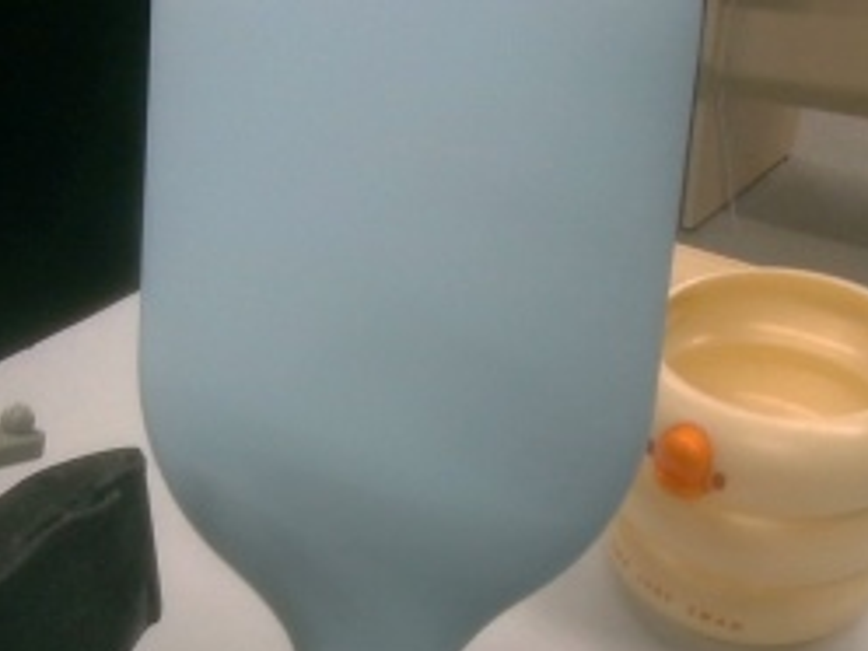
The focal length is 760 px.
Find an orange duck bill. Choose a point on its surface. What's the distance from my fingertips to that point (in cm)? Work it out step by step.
Where the fingertips would meet: pixel (514, 464), depth ≈ 11.2 cm
Orange duck bill: pixel (687, 460), depth ≈ 21.3 cm
Ahead = object depth - fingertip depth = 21.3 - 11.2 = 10.1 cm
Right of the fingertips ≈ 5.7 cm
Down from the fingertips ≈ 0.5 cm
Total distance = √(ahead² + right² + down²) = √(10.1² + 5.7² + 0.5²) = 11.6 cm
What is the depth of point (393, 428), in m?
0.091
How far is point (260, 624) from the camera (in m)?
0.291
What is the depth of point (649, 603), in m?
0.283
